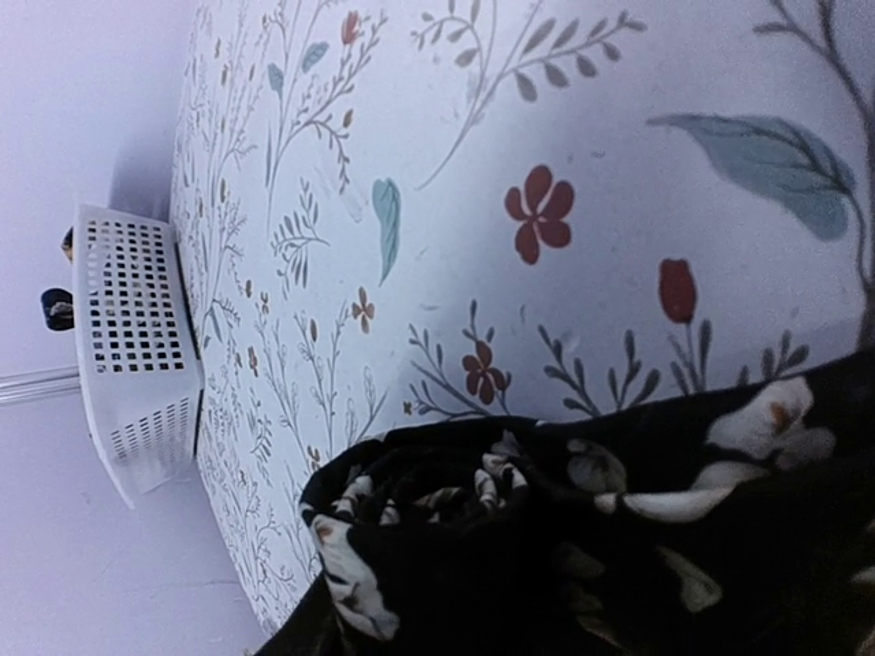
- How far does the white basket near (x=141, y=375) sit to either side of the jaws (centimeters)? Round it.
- left 24 cm
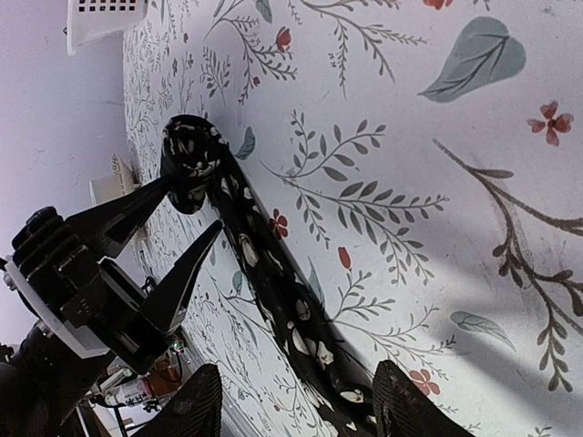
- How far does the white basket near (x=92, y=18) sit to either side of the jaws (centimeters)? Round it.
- left 24 cm
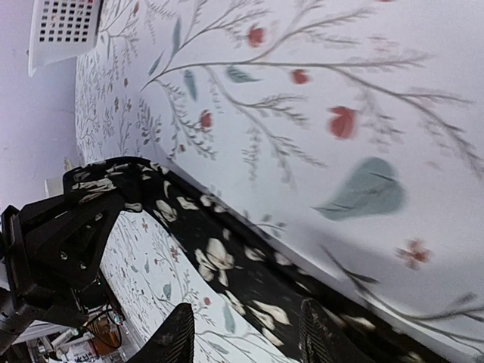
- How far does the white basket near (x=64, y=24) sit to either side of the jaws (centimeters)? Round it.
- left 25 cm
